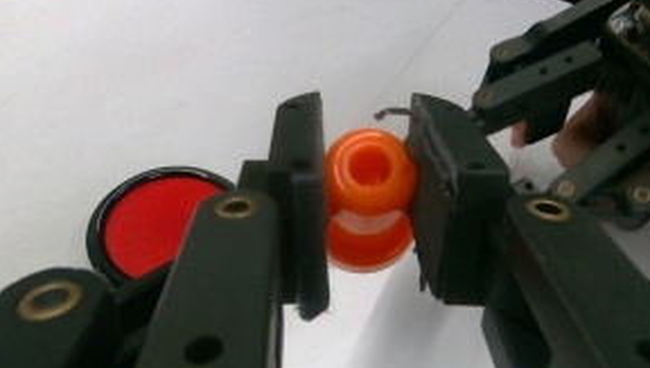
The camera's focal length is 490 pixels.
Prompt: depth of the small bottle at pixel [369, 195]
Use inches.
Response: 4.0 in

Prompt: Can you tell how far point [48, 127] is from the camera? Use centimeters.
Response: 24.6 cm

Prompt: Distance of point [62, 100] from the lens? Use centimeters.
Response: 26.0 cm

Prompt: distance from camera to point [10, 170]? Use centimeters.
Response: 22.6 cm

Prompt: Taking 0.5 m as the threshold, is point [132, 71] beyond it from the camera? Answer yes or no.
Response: no

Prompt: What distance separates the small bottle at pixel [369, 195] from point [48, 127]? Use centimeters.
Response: 21.0 cm

